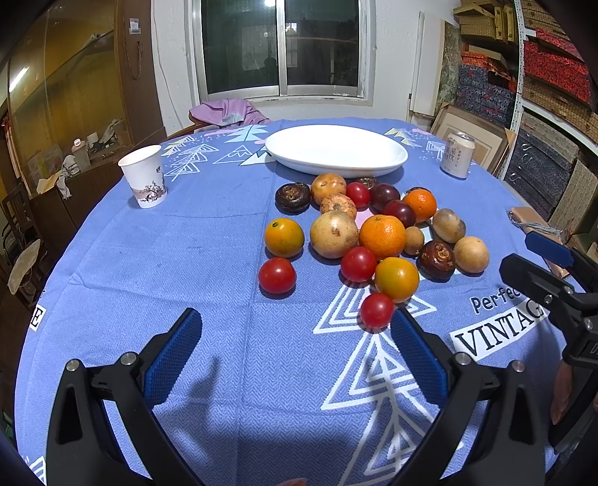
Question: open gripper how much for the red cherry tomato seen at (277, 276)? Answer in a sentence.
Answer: Side to side, the width of the red cherry tomato seen at (277, 276) is about 1.2 inches.

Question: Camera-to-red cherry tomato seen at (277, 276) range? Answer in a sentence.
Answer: The picture puts the red cherry tomato seen at (277, 276) at a depth of 7.1 inches.

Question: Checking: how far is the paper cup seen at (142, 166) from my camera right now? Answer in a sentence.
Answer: Judging by eye, the paper cup seen at (142, 166) is 10.2 inches from the camera.

